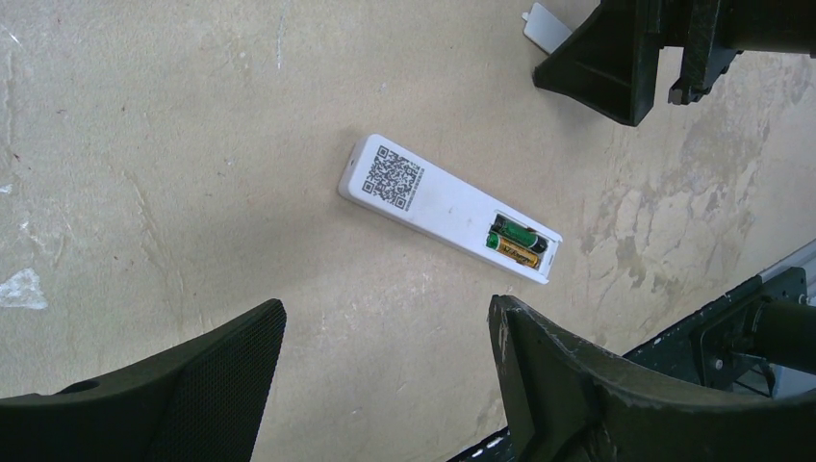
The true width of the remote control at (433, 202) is 36 millimetres.
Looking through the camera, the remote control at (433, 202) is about 226 millimetres away.
